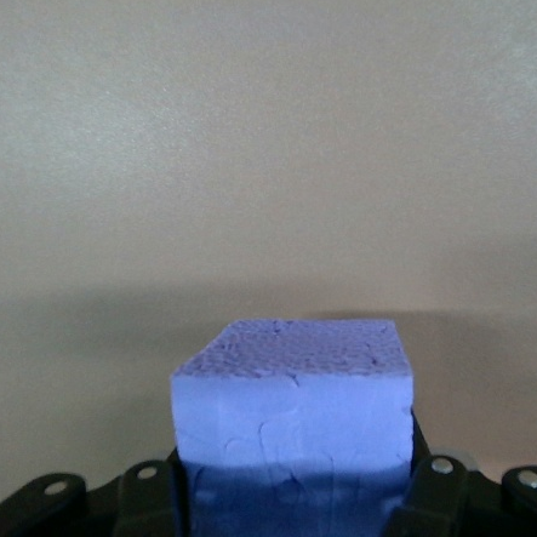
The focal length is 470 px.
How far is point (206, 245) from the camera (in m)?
0.216
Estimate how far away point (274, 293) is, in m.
0.216
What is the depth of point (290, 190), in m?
0.209
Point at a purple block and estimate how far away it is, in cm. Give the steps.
Location: (292, 410)
Edges: (176, 428), (411, 428)
Size in the image = 411 - 176 = 235 px
Actual size: about 5.9 cm
Distance = focal length * actual size / size in the image = 470 * 5.9 / 235 = 11.8 cm
